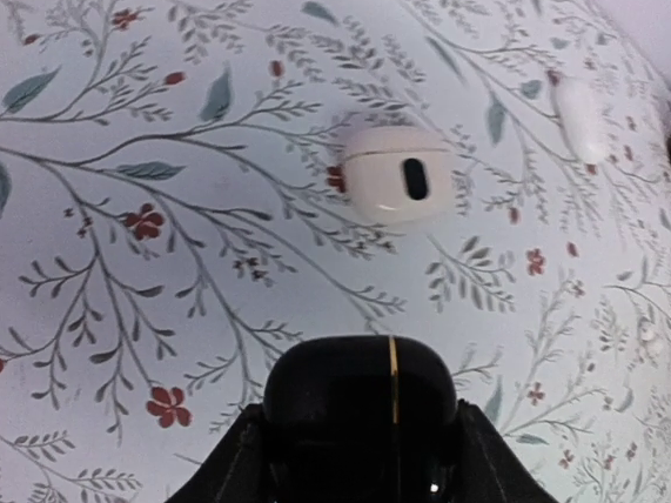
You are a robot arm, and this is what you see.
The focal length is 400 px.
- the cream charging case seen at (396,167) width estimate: 50 millimetres
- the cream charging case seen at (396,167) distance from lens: 171 millimetres
